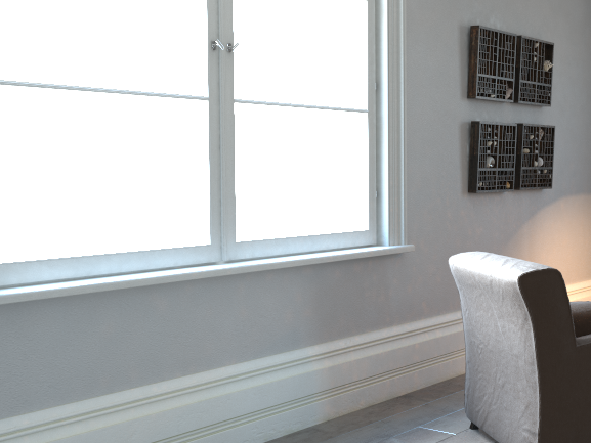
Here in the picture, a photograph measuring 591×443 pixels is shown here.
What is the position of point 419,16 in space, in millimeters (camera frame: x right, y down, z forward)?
(657, -1088, 4832)

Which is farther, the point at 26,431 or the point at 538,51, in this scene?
the point at 538,51

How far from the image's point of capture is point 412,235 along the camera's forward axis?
4831mm

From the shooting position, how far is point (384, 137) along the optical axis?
15.1 ft

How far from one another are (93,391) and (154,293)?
44 centimetres

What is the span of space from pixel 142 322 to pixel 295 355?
911 mm

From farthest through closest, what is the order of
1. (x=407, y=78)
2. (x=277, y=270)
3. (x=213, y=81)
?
(x=407, y=78)
(x=277, y=270)
(x=213, y=81)

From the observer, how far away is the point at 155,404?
3.43 metres

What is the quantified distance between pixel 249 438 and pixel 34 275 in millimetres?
1251

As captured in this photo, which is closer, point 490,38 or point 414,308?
point 414,308

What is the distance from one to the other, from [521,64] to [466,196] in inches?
38.8

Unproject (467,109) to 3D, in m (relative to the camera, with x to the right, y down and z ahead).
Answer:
(0.99, -0.64, 5.25)

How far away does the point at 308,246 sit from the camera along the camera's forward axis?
4.22 metres

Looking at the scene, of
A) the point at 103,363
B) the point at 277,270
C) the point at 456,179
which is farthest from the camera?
the point at 456,179

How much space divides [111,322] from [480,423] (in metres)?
1.66

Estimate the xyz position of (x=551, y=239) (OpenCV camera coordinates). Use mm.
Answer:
(1722, 124, 6165)

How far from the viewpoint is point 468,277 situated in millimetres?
3847

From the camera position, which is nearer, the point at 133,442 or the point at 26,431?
the point at 26,431

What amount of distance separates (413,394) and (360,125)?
1.42 m

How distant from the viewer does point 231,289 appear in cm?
377

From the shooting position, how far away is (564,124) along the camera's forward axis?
629 cm

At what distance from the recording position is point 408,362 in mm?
4748

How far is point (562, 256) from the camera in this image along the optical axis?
6311mm
